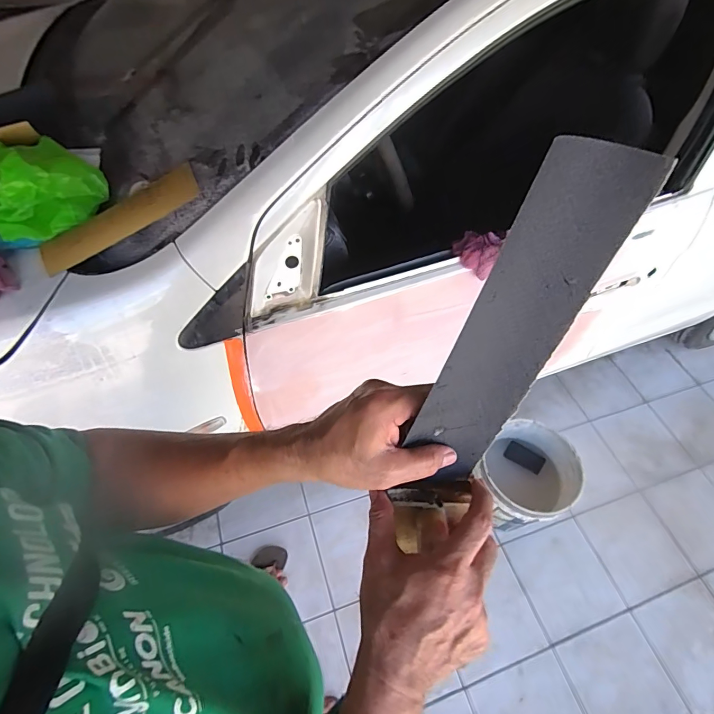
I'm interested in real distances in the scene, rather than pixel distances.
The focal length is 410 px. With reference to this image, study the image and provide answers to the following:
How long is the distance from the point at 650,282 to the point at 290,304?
36.71 inches

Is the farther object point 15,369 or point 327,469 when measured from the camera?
point 15,369

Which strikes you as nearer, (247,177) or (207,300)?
(247,177)

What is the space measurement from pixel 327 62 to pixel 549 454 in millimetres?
1255

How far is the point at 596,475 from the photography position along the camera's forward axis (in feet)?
5.182

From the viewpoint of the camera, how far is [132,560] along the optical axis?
11.10 inches

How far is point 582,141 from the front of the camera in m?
0.185

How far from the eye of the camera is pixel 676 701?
1.177 meters

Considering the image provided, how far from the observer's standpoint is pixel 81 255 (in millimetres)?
661

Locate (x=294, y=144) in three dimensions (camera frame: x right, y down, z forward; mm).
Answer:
(-90, -309, 589)

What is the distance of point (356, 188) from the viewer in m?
0.976

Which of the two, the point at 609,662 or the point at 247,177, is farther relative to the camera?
the point at 609,662

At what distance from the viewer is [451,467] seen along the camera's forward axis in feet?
1.142

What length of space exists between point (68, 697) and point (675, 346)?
248.8cm

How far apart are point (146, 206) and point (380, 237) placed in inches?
45.50

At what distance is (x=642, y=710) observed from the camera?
3.815ft

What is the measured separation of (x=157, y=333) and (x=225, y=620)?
51.8cm

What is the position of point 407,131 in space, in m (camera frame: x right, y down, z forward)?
(0.179, -0.800, 1.439)

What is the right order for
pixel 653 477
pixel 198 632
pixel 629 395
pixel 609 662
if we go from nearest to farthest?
1. pixel 198 632
2. pixel 609 662
3. pixel 653 477
4. pixel 629 395

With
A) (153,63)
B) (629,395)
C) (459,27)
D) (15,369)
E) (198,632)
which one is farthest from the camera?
(629,395)

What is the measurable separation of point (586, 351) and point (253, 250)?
111.2cm

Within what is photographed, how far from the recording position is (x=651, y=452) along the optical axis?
163.6 centimetres

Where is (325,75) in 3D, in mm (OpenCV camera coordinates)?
(-48, -420, 605)
